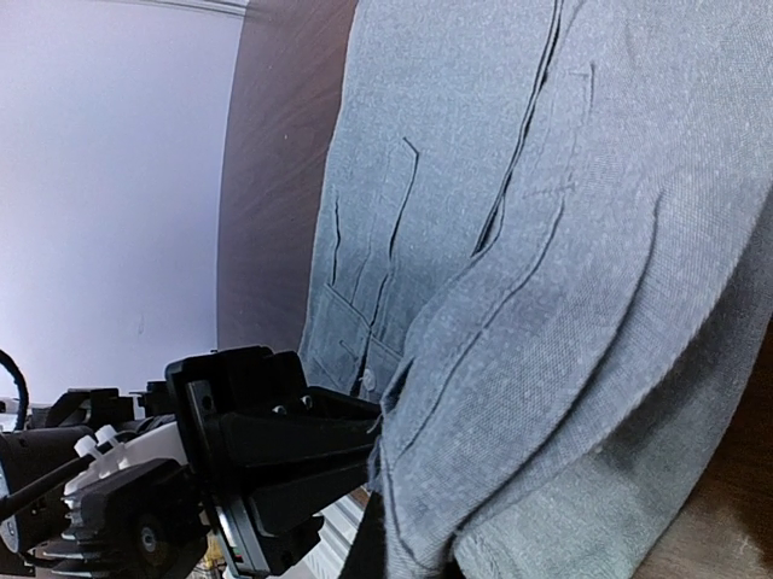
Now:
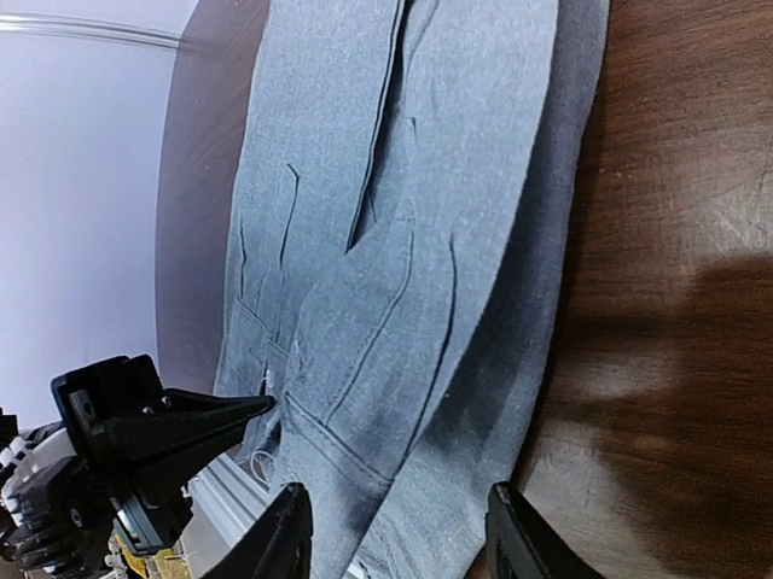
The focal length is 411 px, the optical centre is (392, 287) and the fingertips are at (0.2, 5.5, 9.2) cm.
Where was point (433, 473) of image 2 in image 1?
[574, 506]
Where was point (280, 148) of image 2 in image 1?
[391, 120]
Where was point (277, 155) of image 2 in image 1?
[386, 126]
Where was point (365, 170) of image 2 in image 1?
[513, 151]
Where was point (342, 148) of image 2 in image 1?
[482, 124]
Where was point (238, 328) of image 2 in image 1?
[327, 317]
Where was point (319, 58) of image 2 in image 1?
[444, 19]
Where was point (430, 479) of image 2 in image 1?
[568, 512]
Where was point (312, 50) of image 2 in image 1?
[433, 10]
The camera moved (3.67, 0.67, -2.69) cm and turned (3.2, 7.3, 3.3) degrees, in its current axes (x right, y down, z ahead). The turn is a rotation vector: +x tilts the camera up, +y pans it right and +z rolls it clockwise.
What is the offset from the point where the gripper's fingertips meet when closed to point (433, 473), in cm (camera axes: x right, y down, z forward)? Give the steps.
Match in image 1: (574, 506)
Lens distortion: too large to triangulate
Estimated depth ≈ 14.0 cm
Right of the camera ≈ 1.5 cm
Down from the camera ≈ 6.9 cm
Offset = (right, down, depth) - fingertips = (1.5, 6.9, 14.0) - (0.2, 5.5, 9.2) = (1.3, 1.4, 4.8) cm
Would closing now pinch that exact spot? no
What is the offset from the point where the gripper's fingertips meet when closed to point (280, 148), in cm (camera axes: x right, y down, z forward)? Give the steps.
Match in image 1: (391, 120)
Lens distortion: too large to triangulate
Estimated depth ≈ 22.8 cm
Right of the camera ≈ -6.6 cm
Down from the camera ≈ -8.2 cm
Offset = (right, down, depth) - fingertips = (-6.6, -8.2, 22.8) - (0.2, 5.5, 9.2) = (-6.8, -13.7, 13.6) cm
Would closing now pinch that exact spot? no
